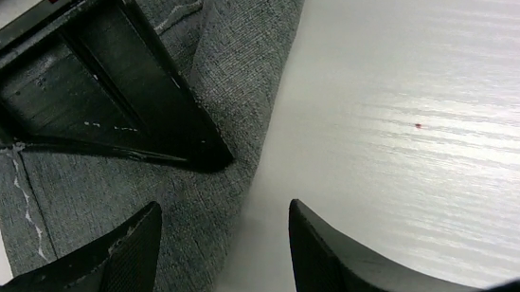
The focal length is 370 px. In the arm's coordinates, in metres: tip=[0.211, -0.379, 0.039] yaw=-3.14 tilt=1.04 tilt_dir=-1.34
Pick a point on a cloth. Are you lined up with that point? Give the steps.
Cloth: at (224, 13)
Going straight down, the gripper lands at: (242, 208)
Error right in the image ≈ -0.003 m
Error up in the image ≈ 0.089 m
Image right, in the arm's axes = (cos(yaw), sin(yaw)) = (cos(-3.14), sin(-3.14)) = (-1.000, -0.002)
Image up, in the arm's axes = (-sin(yaw), cos(yaw)) = (0.002, -1.000)
Move = error right * image right + error up * image up = -0.003 * (-1.000, -0.002) + 0.089 * (0.002, -1.000) = (0.003, -0.089) m
New position = tip + move = (0.211, -0.379) + (0.003, -0.089) = (0.214, -0.468) m
Length of the move = sqrt(0.003^2 + (-0.089)^2) = 0.089 m
Lined up (within 0.02 m)? 0.089 >= 0.02, so no
